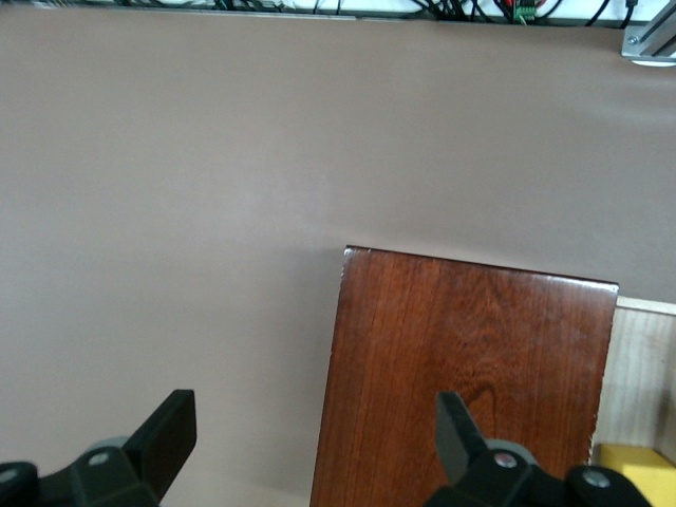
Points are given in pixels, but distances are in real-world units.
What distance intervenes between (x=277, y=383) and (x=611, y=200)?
561 millimetres

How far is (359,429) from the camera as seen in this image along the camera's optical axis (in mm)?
417

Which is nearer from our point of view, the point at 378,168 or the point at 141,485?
the point at 141,485

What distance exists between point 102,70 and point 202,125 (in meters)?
0.222

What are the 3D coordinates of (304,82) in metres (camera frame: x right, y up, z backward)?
(-0.058, 0.277, -0.645)

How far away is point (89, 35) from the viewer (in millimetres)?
721

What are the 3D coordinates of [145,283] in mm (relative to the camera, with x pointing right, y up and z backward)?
(-337, -44, -701)

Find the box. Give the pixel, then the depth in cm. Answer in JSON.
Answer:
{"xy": [464, 380], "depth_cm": 39.7}

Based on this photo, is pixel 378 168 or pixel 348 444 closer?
pixel 348 444

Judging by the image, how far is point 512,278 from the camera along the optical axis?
1.270 ft

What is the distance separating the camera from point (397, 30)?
24.28 inches

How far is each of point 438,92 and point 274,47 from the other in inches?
10.80

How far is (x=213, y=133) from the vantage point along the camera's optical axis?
675mm

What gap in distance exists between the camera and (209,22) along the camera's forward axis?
67.7 centimetres

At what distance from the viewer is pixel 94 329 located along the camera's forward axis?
0.720 m

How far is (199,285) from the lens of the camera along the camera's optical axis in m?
0.682

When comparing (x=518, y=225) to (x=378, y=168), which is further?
(x=378, y=168)

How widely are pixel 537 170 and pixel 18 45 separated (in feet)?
3.043
